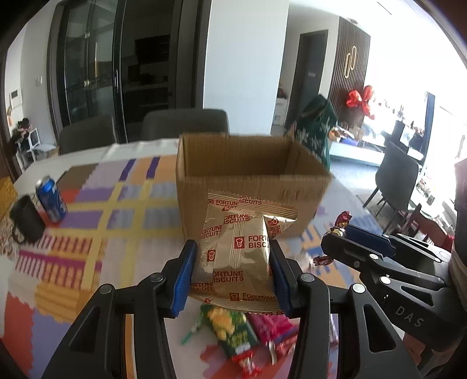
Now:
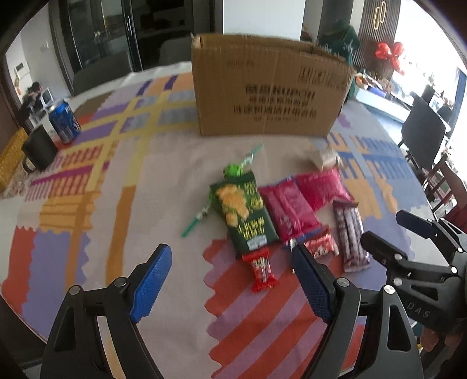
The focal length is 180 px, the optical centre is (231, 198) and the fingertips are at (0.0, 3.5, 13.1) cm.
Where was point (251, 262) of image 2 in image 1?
[239, 362]
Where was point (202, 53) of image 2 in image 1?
[186, 185]
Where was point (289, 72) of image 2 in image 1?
[270, 195]
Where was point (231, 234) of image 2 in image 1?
[221, 343]
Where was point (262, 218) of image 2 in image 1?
[246, 330]
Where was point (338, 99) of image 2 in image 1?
[315, 206]
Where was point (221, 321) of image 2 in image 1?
out of view
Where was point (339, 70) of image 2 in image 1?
[316, 184]
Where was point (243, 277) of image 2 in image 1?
[233, 372]
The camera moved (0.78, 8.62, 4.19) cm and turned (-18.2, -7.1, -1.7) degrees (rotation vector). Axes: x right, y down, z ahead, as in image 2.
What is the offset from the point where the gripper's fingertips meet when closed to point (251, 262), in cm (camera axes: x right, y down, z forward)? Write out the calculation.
In image 1: (239, 362)
Lens distortion: too large to triangulate
Depth: about 16.7 cm
Right of the camera: about 2.0 cm
Down from the camera: about 6.3 cm
From the fingertips = (right, down, depth) - fingertips = (2.0, 6.3, 16.7) - (0.0, 3.5, 13.1) = (2.0, 2.8, 3.6) cm
Is that point where the fingertips would close? no
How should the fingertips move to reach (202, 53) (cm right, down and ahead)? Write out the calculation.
In image 1: (186, 185)
Lens distortion: too large to triangulate
Depth: about 15.5 cm
Right of the camera: about -3.4 cm
Down from the camera: about -16.8 cm
From the fingertips = (right, down, depth) - fingertips = (-3.4, -16.8, 15.5) - (0.0, 3.5, 13.1) = (-3.4, -20.3, 2.4) cm
Is that point where the fingertips would close? no
